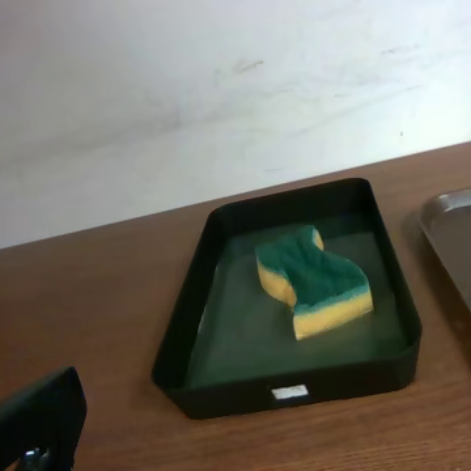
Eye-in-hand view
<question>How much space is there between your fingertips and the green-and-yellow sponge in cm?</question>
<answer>Around 26.3 centimeters to the green-and-yellow sponge.</answer>
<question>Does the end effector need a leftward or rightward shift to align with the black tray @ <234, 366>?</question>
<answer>The black tray @ <234, 366>? left.</answer>
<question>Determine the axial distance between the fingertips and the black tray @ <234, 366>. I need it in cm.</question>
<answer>18.2 centimeters ahead.</answer>
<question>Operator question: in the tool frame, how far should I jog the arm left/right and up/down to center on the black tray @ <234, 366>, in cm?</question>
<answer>Shift 4.8 centimeters to the left and 16.5 centimeters down.</answer>
